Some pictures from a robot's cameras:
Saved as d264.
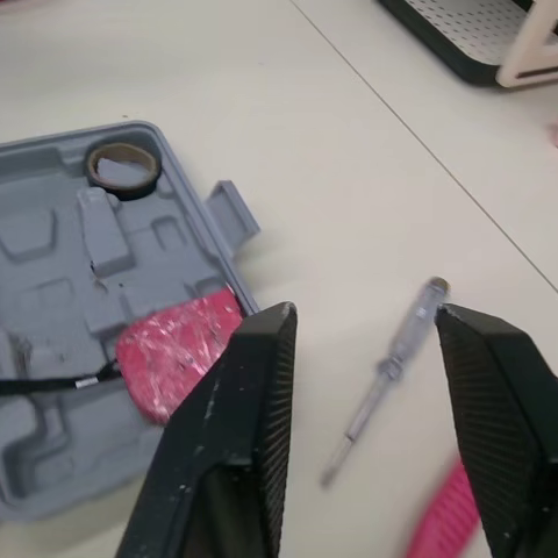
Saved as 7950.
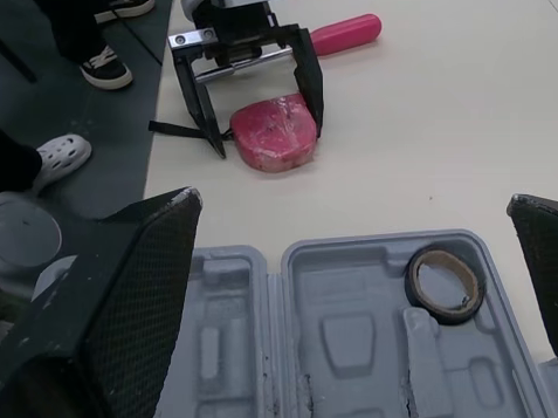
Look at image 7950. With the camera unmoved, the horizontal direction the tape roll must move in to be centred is left.
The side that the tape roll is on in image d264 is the left.
